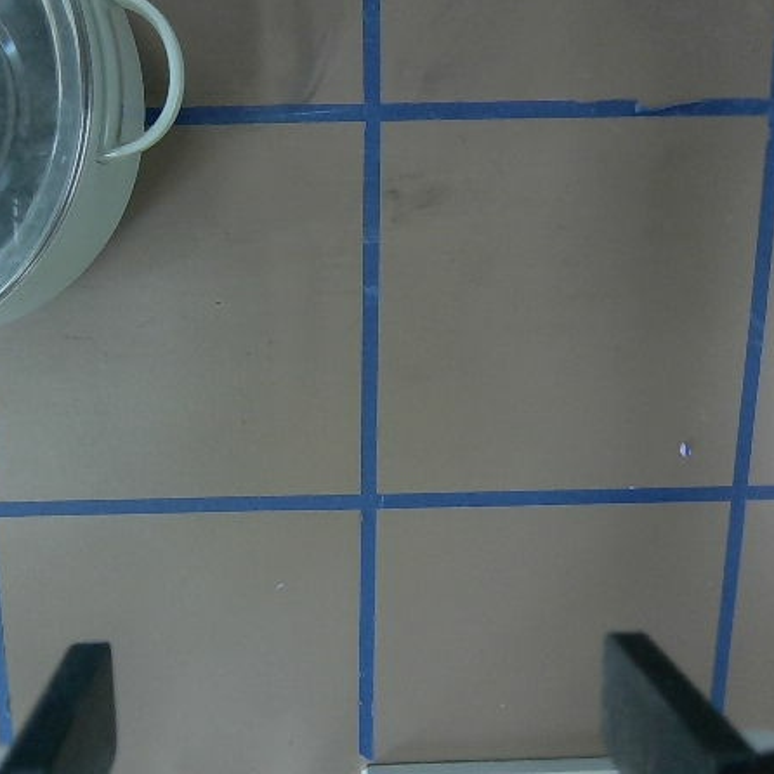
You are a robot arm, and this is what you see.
Need to align with the pot at (72,245): what's my horizontal and vertical correction? Answer: You'd go 116 mm to the left and 90 mm up.
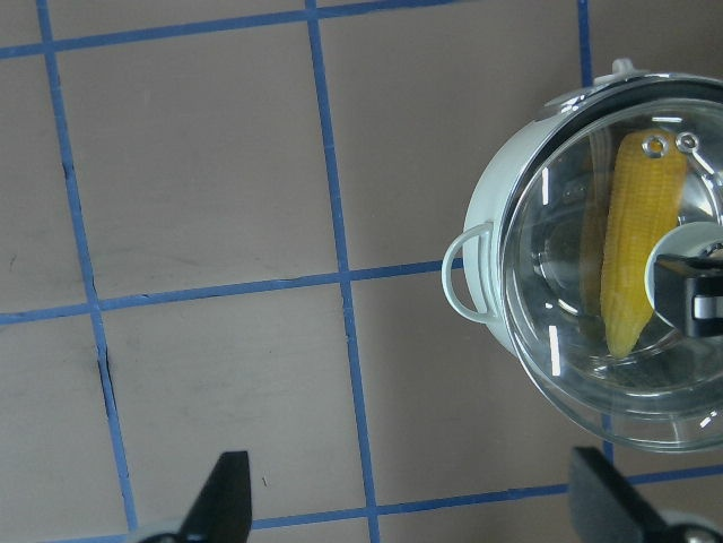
Need to align with the pot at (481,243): what's my horizontal and vertical correction? Answer: You'd go 74 mm to the right and 55 mm up.
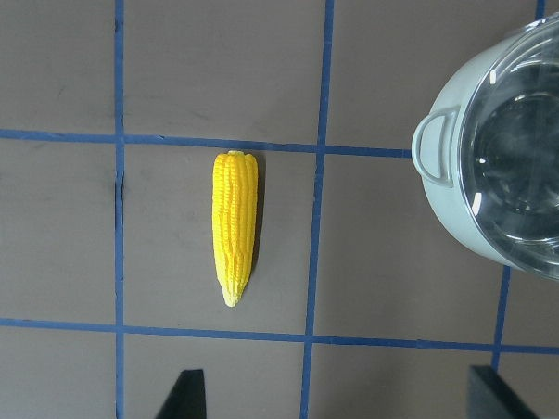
Need to align with the corn: what's my horizontal and vertical correction? Answer: You'd go 86 mm to the left and 21 mm up.
